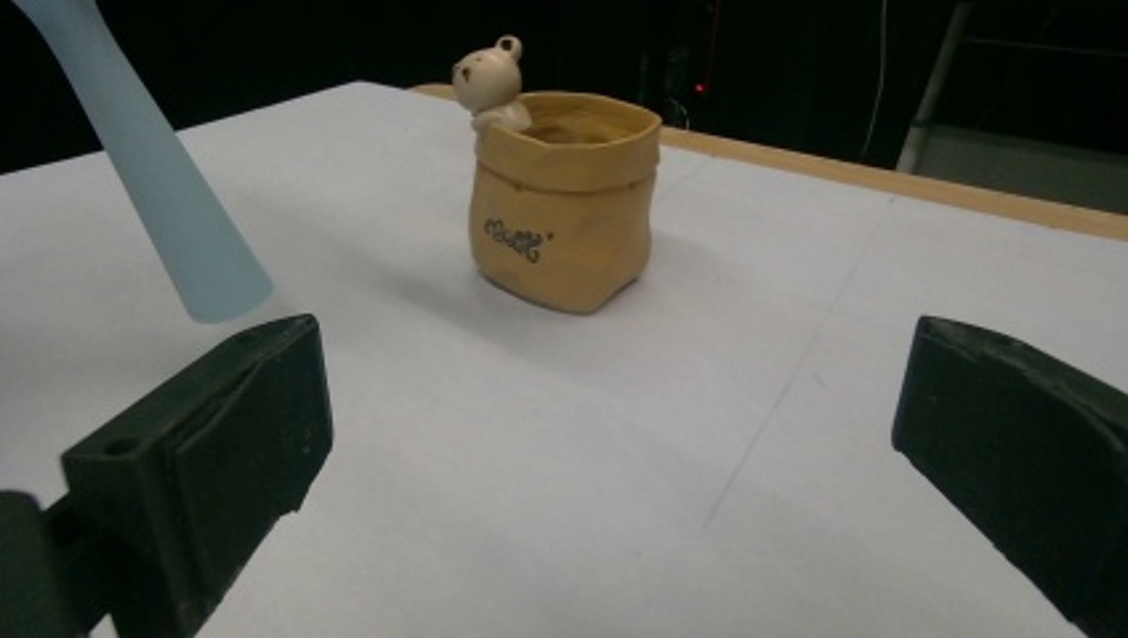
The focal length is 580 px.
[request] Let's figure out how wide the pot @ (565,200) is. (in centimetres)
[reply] 7.7
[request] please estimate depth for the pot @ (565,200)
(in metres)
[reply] 0.225
